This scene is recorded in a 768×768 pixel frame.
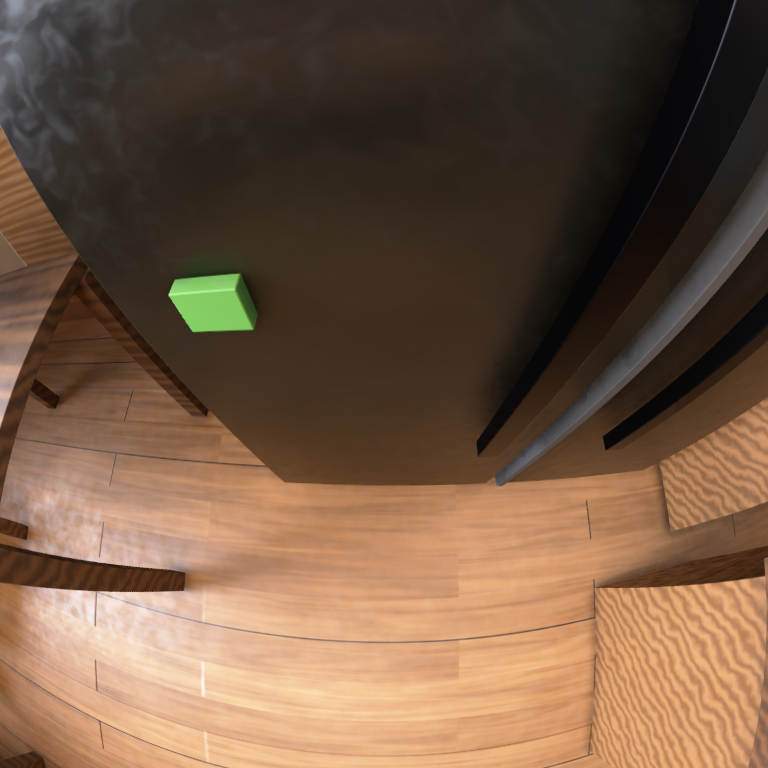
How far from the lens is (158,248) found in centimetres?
26.3

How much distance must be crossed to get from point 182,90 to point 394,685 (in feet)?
3.990

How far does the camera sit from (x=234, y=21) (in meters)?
0.118

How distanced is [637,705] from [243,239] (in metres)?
1.246

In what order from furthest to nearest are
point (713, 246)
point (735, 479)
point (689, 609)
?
1. point (735, 479)
2. point (689, 609)
3. point (713, 246)

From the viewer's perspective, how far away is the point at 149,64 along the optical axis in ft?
0.419

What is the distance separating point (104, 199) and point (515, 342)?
1.382 ft

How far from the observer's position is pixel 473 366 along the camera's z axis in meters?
0.440

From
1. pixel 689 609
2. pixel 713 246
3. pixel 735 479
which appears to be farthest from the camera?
pixel 735 479

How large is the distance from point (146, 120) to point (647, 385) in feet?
2.206

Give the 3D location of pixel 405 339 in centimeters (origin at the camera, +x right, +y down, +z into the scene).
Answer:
(2.3, -4.7, 39.2)

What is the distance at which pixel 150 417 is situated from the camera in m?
1.175

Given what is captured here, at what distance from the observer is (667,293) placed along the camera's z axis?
0.983 ft

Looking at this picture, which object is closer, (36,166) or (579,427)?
(36,166)

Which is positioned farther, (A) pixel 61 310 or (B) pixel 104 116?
(A) pixel 61 310

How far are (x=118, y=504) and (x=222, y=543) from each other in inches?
17.37

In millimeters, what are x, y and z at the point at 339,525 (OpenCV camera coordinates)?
(-130, 412, 1024)

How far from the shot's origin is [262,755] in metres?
0.661

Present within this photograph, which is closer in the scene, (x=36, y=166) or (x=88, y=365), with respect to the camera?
(x=36, y=166)

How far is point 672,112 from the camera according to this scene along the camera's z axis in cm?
12.1

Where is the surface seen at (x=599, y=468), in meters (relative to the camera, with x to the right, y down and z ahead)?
(0.633, 0.248, 0.946)

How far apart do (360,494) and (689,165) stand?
106.7 cm

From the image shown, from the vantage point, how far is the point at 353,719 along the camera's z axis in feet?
2.438
